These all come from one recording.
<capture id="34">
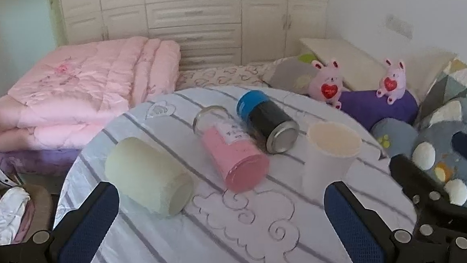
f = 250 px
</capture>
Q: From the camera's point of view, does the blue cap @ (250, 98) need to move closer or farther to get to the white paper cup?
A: Closer
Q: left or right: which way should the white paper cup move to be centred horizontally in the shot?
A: Left
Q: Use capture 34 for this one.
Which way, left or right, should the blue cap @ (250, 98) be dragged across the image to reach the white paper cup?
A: Right
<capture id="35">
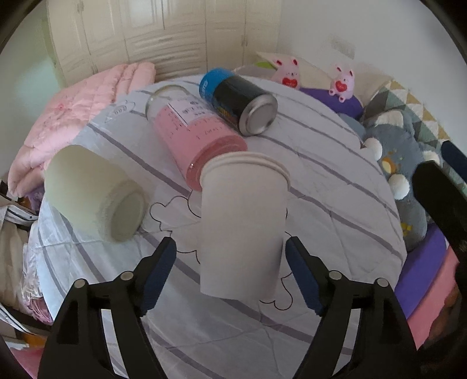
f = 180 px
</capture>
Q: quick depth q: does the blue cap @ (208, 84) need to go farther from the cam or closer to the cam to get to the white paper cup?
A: Closer
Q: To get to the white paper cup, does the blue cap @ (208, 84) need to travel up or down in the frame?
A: Down
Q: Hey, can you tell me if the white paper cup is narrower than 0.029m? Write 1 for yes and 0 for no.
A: 0
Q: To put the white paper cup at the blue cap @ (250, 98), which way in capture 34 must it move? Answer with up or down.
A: Up
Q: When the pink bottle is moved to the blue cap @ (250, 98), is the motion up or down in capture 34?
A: Up
